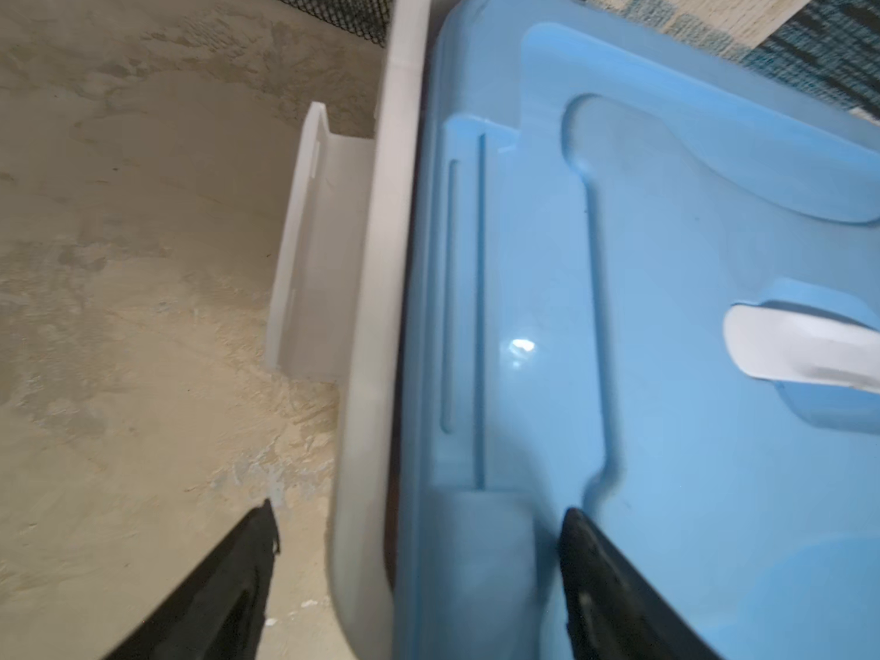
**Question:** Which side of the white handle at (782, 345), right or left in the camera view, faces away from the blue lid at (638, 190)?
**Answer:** right

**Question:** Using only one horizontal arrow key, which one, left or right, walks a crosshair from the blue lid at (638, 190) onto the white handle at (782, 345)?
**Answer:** right

